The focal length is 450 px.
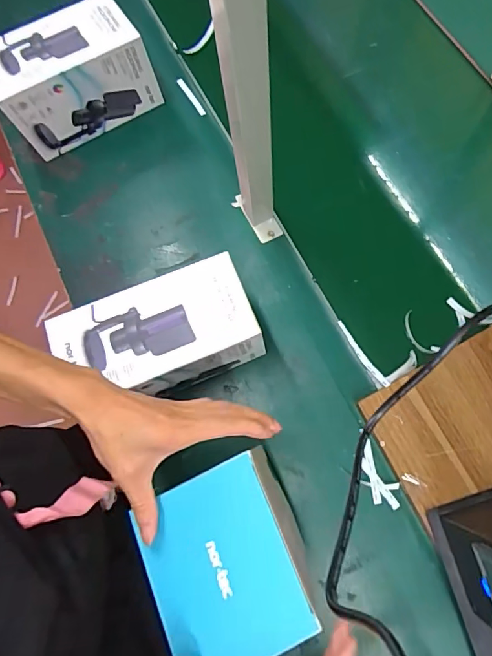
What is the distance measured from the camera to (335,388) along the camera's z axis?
665mm

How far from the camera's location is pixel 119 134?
787mm

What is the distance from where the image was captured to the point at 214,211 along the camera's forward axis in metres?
0.738

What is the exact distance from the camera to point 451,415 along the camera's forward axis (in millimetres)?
616

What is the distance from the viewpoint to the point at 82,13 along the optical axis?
64.0cm

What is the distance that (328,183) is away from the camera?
0.892 metres

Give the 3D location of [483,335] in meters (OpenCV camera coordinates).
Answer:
(0.348, 0.008, 0.627)

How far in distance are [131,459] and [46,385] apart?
0.094m

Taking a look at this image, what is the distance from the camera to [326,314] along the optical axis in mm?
685

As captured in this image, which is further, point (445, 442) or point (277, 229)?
point (277, 229)

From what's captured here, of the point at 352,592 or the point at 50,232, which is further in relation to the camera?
the point at 50,232

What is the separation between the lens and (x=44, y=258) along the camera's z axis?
158.9cm

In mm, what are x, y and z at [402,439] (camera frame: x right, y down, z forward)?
(214, 146, 612)

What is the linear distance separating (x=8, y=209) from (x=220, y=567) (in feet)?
4.943

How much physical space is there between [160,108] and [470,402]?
27.74 inches

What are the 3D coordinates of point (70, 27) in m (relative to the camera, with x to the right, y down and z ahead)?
(-0.264, -0.456, 0.650)

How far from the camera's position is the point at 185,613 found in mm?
409

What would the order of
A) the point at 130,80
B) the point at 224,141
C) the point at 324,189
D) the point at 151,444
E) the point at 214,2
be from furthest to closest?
the point at 324,189 > the point at 224,141 > the point at 130,80 > the point at 214,2 > the point at 151,444

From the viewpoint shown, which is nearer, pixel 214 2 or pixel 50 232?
pixel 214 2

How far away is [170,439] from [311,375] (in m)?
0.323

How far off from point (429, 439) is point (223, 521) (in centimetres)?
32.7

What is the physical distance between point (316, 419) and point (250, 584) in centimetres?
29.0

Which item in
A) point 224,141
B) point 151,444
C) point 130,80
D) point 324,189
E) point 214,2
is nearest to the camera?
point 151,444
